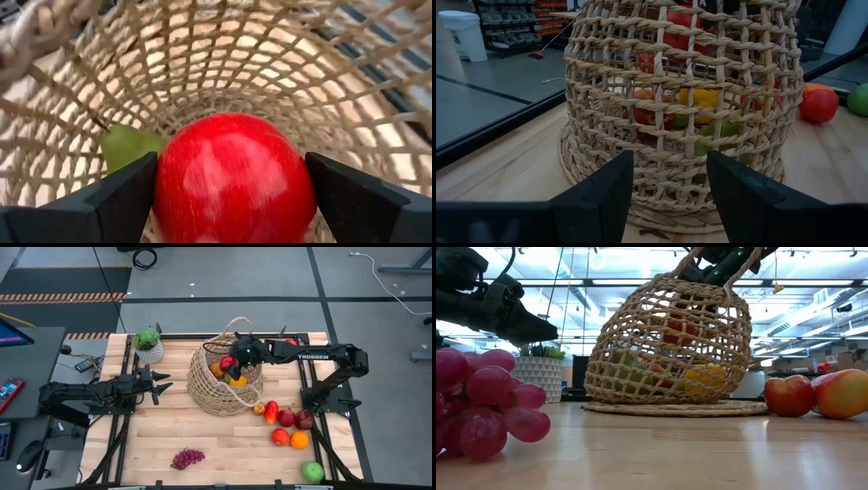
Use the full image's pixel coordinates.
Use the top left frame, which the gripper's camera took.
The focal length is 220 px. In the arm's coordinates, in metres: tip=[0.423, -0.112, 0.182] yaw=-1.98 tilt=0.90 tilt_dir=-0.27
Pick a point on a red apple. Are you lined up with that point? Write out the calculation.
Red apple: at (232, 179)
Going straight down, the gripper lands at: (235, 161)
Offset right in the picture ≈ 0.001 m
Offset up in the picture ≈ -0.017 m
Picture right, in the arm's axes = (cos(yaw), sin(yaw)) = (cos(-1.98), sin(-1.98)) = (-0.398, -0.917)
Picture up, in the arm's axes = (-sin(yaw), cos(yaw)) = (0.917, -0.398)
Move = offset right * picture right + offset up * picture up = 0.001 * (-0.398, -0.917) + (-0.017) * (0.917, -0.398) = (-0.016, 0.006) m
Target = tip + move = (0.423, -0.112) + (-0.016, 0.006) = (0.407, -0.106) m
Distance to move = sqrt((-0.016)^2 + 0.006^2) = 0.017 m
Lined up (within 0.02 m)? 0.017 < 0.02, so yes
